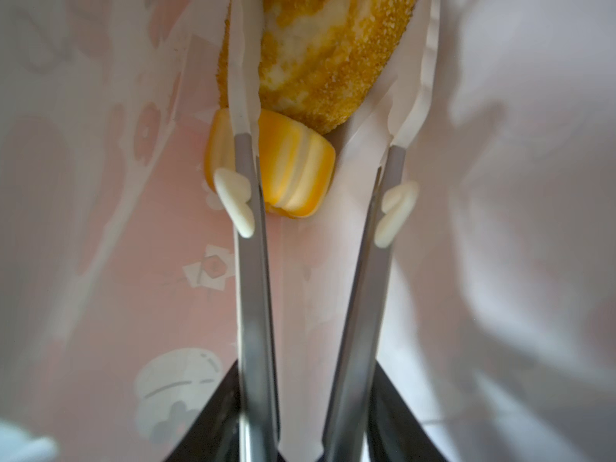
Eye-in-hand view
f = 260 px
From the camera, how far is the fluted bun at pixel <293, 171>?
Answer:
Around 161 mm
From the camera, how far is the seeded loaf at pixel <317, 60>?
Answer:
Around 142 mm
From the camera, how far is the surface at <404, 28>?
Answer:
Around 132 mm
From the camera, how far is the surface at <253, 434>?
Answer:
Around 75 mm
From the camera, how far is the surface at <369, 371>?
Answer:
Around 79 mm
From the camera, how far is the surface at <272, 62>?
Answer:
Around 142 mm
